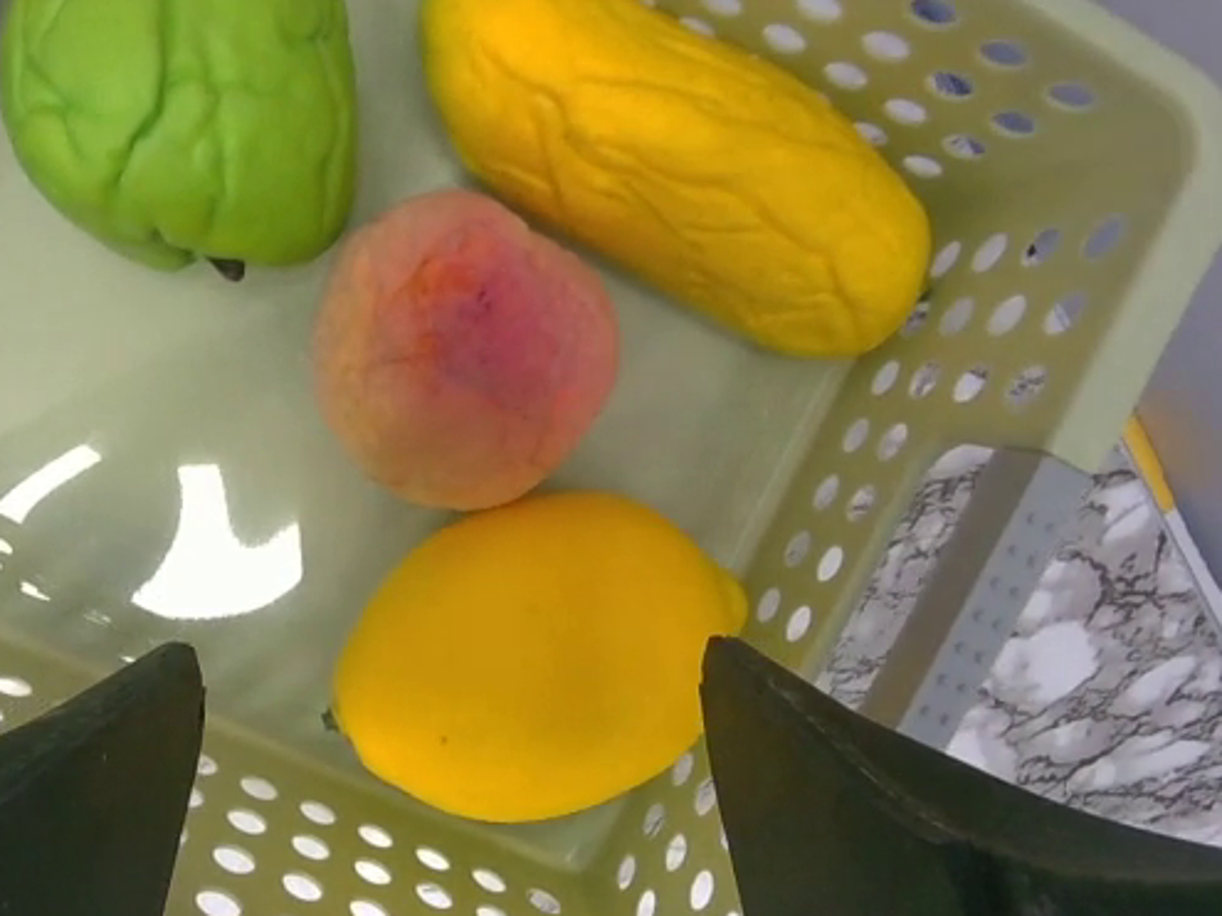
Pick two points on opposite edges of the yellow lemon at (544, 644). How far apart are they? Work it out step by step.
Physical size ≈ 7.1 cm
Edge pixels: (460, 814), (619, 496)
Size in pixels = √((619 − 460)² + (814 − 496)²) = 356 px
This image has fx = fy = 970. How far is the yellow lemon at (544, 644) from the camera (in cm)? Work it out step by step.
Distance = focal length × physical size ÷ size in pixels = 970 × 7.1 ÷ 356 = 19.3 cm
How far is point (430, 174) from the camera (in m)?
0.223
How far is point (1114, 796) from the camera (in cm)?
27.0
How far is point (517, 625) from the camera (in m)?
0.184
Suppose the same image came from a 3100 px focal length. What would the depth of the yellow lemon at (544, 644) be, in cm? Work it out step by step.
Distance = focal length × physical size ÷ size in pixels = 3100 × 7.1 ÷ 356 = 61.8 cm
